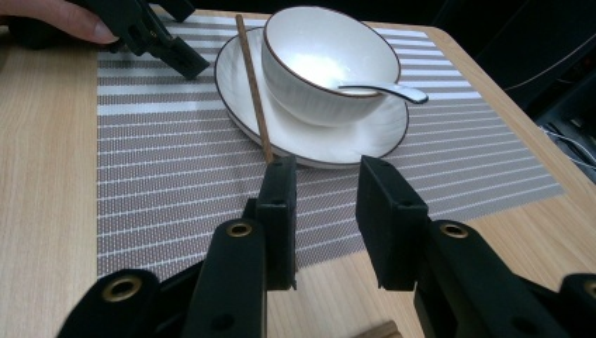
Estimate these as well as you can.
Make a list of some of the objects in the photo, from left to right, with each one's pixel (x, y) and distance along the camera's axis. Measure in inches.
1. striped placemat: [173, 166]; 8.8 in
2. wooden chopstick: [256, 100]; 9.2 in
3. white bowl: [307, 52]; 10.8 in
4. white plate: [380, 133]; 11.3 in
5. metal spoon: [413, 95]; 7.9 in

